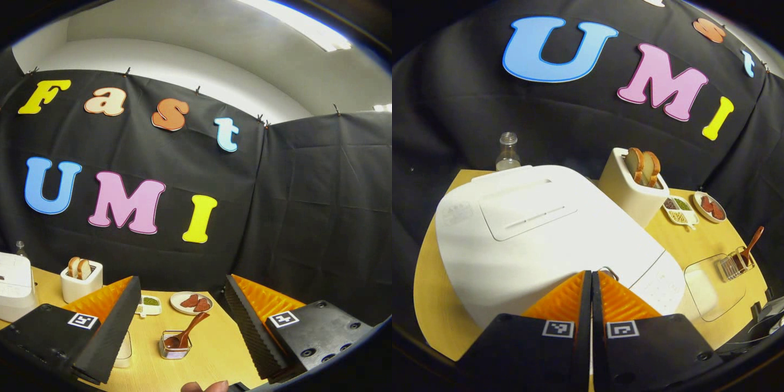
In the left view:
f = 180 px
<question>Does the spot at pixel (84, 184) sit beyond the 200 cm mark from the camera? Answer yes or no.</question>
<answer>no</answer>
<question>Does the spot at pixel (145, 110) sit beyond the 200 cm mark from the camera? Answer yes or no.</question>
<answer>no</answer>
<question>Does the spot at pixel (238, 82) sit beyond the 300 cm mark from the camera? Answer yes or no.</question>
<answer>no</answer>
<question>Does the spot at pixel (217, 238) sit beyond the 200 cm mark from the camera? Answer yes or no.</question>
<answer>no</answer>
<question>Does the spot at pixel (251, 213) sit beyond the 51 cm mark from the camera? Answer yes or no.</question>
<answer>yes</answer>
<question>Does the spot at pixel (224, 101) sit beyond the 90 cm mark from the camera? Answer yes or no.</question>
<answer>yes</answer>
